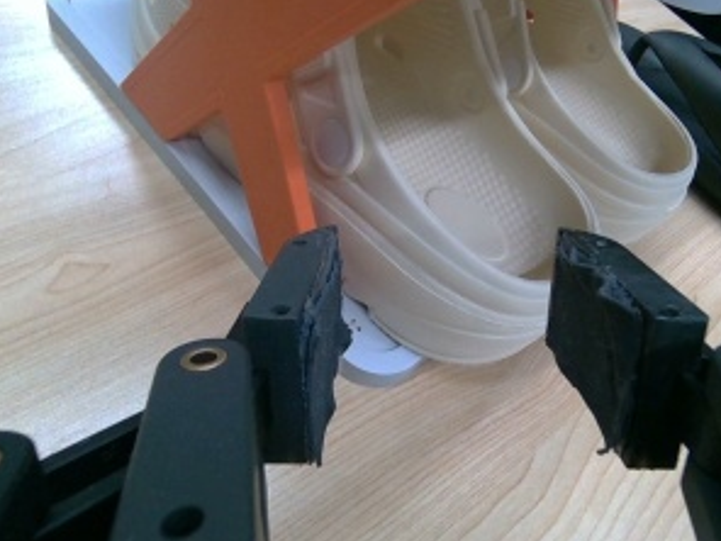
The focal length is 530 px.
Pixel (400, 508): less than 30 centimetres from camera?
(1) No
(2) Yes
(2)
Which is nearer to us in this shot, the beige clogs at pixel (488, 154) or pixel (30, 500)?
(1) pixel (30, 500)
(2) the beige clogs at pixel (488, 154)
(1)
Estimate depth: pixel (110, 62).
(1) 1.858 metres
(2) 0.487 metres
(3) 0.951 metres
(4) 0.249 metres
(4)
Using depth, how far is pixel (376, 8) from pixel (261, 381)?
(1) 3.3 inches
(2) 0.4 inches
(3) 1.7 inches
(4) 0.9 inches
(1)
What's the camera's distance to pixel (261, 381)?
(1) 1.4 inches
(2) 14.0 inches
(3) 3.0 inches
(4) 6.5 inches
(3)
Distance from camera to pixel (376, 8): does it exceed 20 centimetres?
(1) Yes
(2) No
(2)
